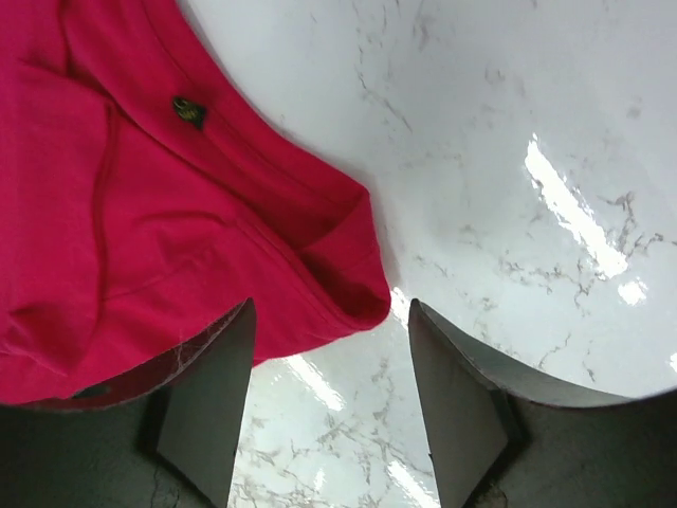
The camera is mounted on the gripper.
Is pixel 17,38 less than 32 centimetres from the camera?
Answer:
yes
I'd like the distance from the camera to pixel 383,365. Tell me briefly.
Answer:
21 centimetres or so.
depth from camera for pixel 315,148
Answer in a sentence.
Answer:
It's 17 centimetres away.
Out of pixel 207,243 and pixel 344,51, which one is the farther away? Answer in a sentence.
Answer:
Pixel 207,243 is further.
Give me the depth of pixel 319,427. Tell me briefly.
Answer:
Around 23 centimetres.
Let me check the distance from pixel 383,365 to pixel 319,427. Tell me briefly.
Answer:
Somewhere around 6 centimetres.
